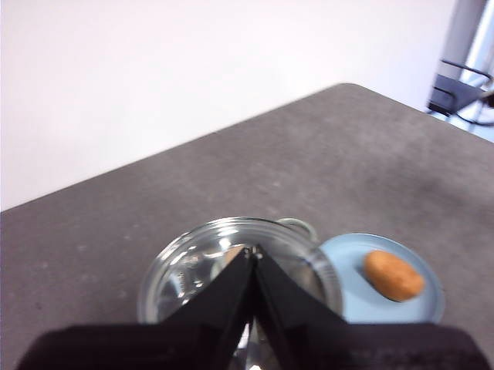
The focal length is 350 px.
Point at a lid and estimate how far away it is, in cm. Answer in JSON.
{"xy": [186, 266], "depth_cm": 46.7}
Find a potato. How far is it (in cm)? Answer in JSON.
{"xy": [394, 274], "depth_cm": 53.4}
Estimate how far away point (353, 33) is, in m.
1.122
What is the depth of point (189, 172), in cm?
82.1
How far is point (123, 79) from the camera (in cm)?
74.7
